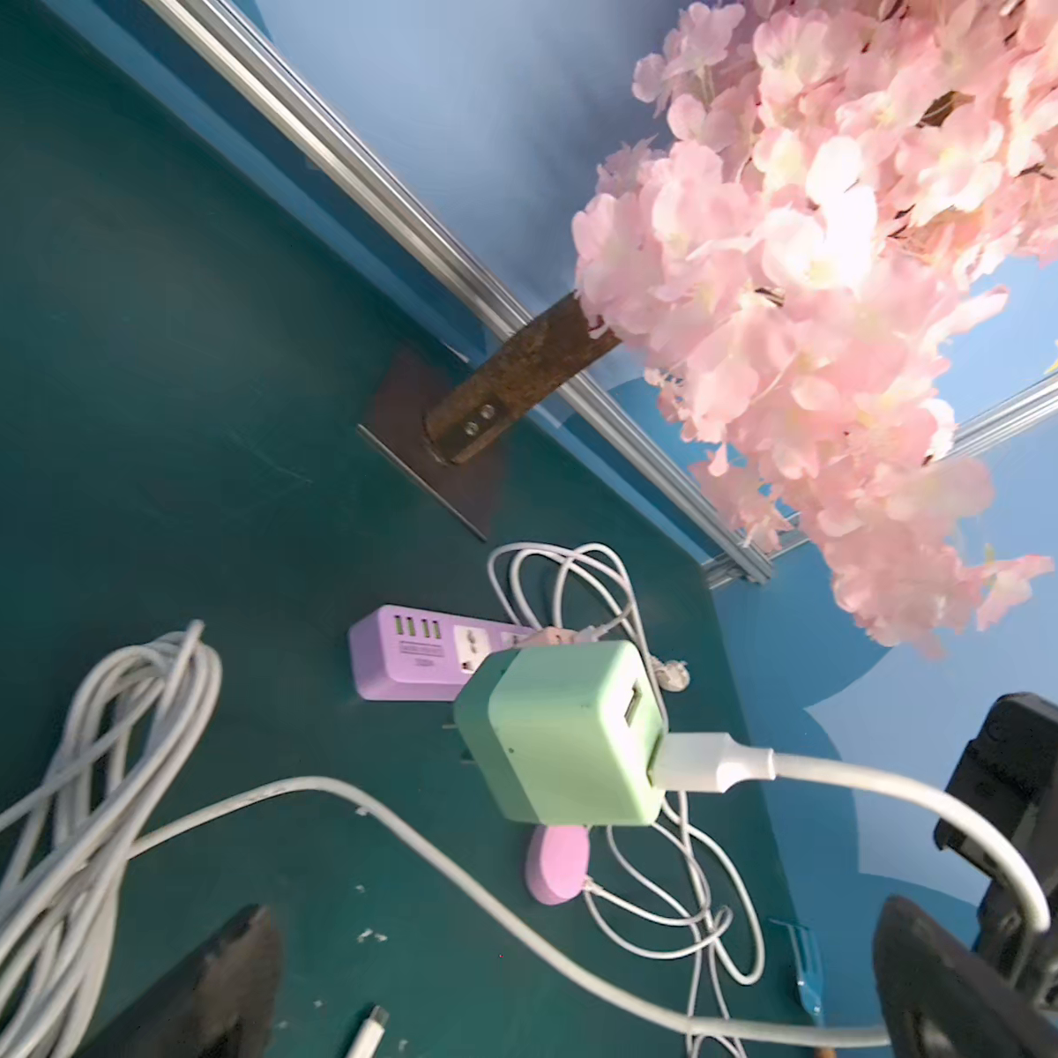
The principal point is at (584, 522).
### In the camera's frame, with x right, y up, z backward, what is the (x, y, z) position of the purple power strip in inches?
(-3.8, -1.8, -14.5)

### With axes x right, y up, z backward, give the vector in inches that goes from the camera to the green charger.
(-0.2, -1.1, -5.2)

